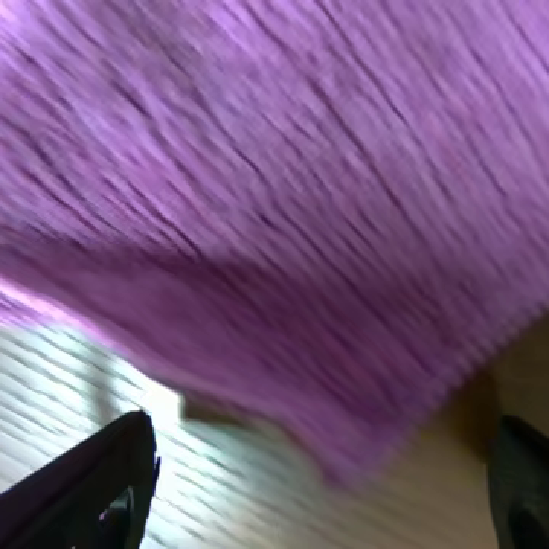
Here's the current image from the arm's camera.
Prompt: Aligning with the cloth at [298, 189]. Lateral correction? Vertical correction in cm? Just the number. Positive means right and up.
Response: [-0.4, 4.8]

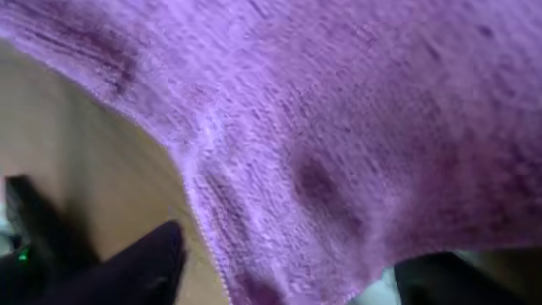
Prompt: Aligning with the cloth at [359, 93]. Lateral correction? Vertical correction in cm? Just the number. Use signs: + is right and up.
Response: [2.3, 4.2]

